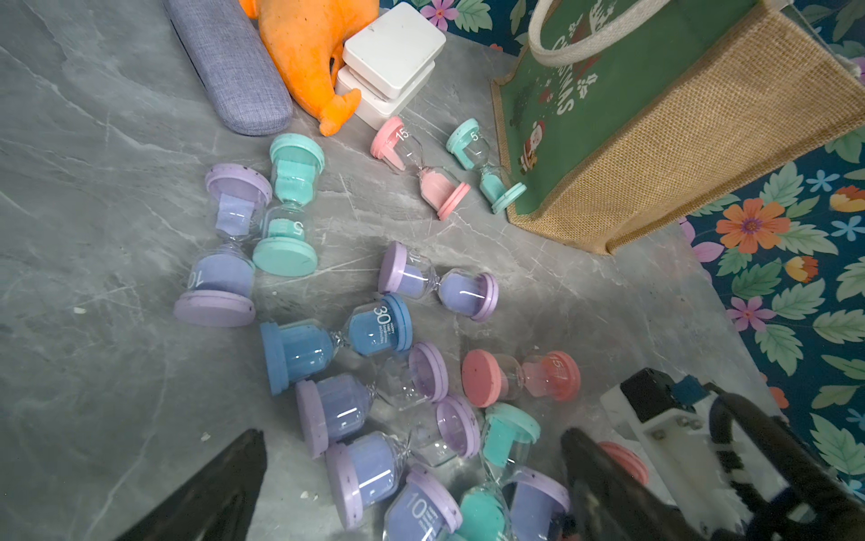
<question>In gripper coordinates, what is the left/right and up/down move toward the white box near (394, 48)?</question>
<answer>left 24 mm, up 141 mm</answer>
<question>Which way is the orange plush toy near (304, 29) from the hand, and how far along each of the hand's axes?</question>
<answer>left 101 mm, up 147 mm, forward 272 mm</answer>
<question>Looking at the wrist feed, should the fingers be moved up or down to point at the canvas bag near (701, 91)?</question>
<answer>up</answer>
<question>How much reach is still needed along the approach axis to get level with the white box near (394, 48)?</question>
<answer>about 321 mm</answer>
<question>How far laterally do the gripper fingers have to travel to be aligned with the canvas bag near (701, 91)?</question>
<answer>right 217 mm</answer>
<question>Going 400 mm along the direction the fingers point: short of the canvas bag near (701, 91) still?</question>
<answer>no</answer>
